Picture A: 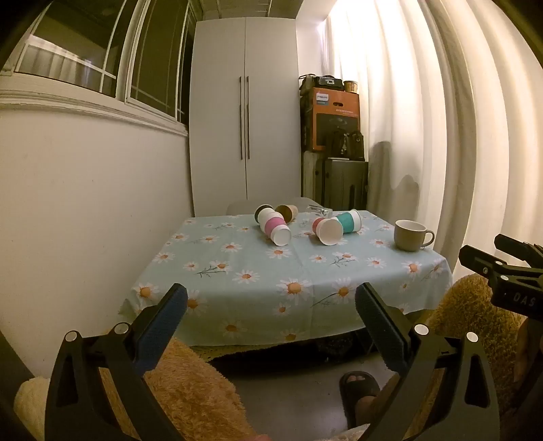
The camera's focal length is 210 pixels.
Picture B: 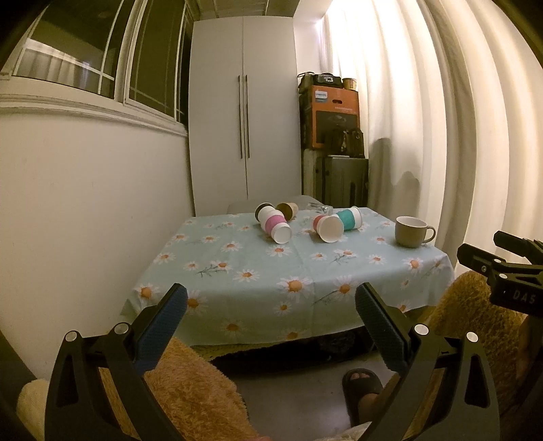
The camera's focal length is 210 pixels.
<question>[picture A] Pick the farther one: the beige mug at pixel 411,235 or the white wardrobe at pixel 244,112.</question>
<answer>The white wardrobe</answer>
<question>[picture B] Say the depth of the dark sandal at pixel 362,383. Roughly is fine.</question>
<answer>Approx. 46 centimeters</answer>
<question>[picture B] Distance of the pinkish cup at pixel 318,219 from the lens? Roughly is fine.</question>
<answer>Approx. 60 centimeters</answer>
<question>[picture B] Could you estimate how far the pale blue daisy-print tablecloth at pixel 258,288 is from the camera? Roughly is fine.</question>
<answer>Approx. 39 centimeters</answer>
